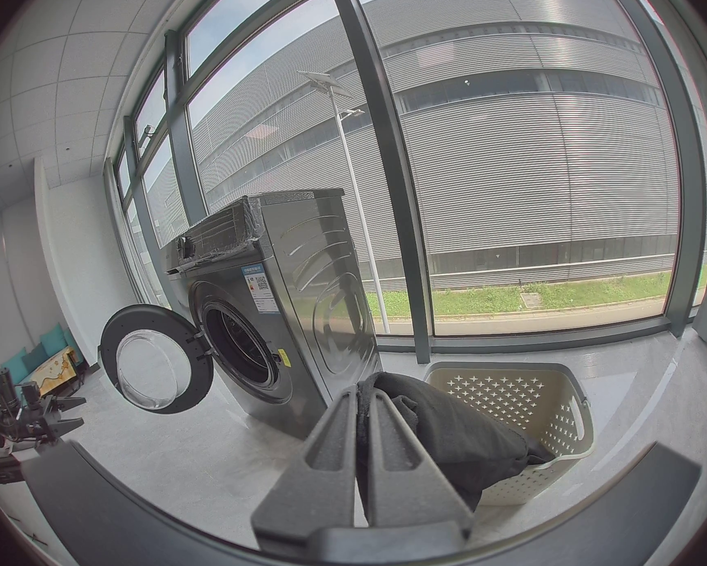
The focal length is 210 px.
Along the camera's viewing axis, point (x=471, y=289) is 866 mm out.
Seen from the camera, point (x=448, y=95) lies at a depth of 554 mm.
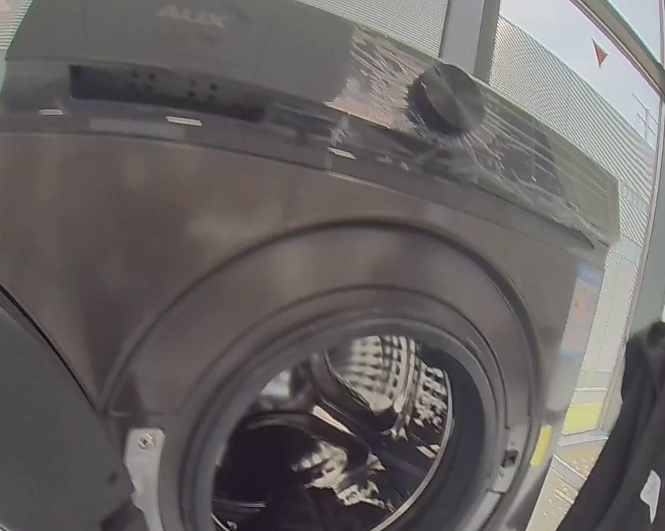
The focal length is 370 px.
Along the camera's viewing axis, point (x=275, y=105) is 240 mm out.
Seen from the camera, point (x=119, y=398) lies at a depth of 219 mm.
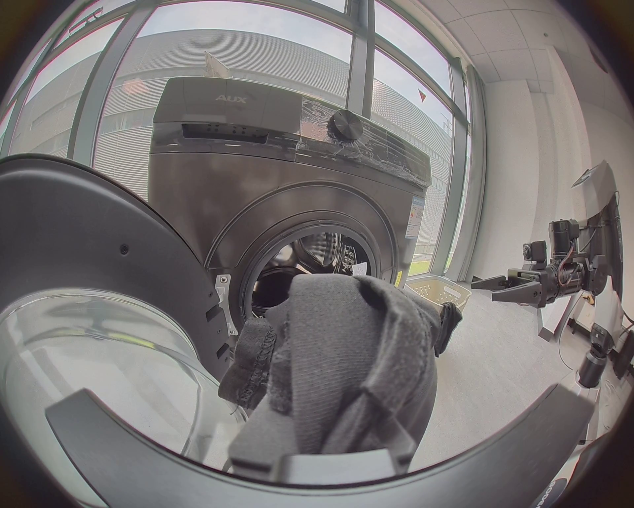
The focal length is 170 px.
Along the camera's viewing axis, point (x=178, y=305) is 158 mm out.
Seen from the camera, point (x=458, y=264) lies at a depth of 1687 mm.
